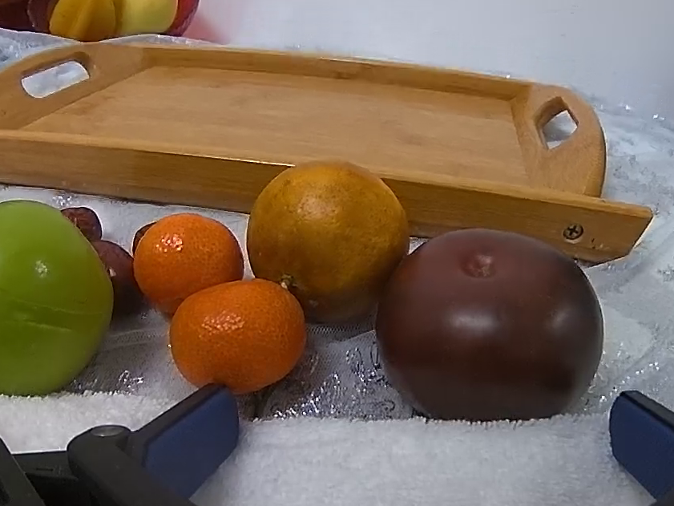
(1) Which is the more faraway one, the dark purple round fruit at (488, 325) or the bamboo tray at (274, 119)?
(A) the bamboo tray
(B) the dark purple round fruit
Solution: (A)
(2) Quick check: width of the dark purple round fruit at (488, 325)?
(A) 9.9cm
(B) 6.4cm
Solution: (B)
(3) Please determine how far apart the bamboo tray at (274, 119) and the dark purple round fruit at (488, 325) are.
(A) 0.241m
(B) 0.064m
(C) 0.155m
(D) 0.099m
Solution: (A)
